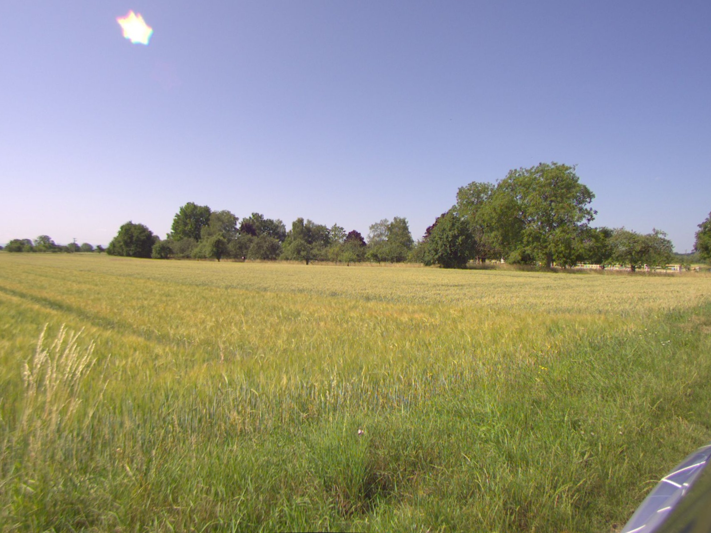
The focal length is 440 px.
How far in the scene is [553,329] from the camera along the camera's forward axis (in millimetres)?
7817

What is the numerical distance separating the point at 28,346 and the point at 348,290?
549 inches

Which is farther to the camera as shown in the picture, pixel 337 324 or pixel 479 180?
pixel 479 180

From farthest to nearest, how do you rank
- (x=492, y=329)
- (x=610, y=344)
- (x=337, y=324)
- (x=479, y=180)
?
(x=479, y=180)
(x=337, y=324)
(x=492, y=329)
(x=610, y=344)

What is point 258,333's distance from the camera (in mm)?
9090

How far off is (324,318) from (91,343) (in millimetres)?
5373

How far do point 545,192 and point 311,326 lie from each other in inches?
2241

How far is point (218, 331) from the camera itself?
9.20 meters

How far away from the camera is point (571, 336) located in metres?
7.09

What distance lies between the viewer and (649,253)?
59616mm

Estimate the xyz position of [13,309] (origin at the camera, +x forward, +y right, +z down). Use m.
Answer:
(12.21, -10.00, 1.21)

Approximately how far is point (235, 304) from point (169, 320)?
317 centimetres

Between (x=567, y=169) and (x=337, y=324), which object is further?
(x=567, y=169)

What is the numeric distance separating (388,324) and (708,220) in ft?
299

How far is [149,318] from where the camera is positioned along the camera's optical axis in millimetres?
12035

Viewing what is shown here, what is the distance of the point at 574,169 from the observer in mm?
59845

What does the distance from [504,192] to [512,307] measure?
50376mm

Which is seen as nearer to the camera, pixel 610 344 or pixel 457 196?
pixel 610 344

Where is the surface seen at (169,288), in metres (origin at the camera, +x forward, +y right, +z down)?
(21.90, -9.49, 1.11)

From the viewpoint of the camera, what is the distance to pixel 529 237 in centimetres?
5960

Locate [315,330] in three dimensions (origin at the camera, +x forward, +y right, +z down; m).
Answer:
(9.34, -0.87, 1.30)

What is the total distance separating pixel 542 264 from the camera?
190ft

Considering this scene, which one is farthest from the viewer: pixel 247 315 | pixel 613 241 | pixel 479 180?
pixel 479 180
